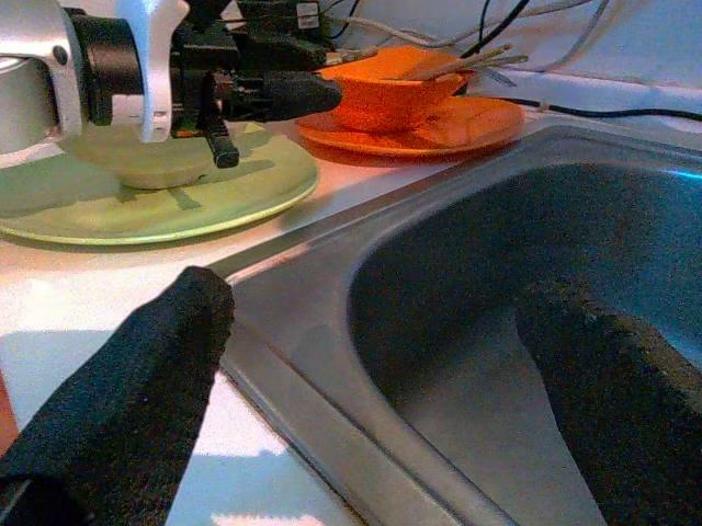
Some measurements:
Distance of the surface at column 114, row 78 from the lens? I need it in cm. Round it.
About 21 centimetres.
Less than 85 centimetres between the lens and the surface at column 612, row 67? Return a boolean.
True
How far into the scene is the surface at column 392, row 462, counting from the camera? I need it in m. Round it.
About 0.14 metres.
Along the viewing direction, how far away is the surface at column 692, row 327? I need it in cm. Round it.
About 37 centimetres.
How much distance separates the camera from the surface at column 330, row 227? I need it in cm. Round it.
About 27 centimetres.
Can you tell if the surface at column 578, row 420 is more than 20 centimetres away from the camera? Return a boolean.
False
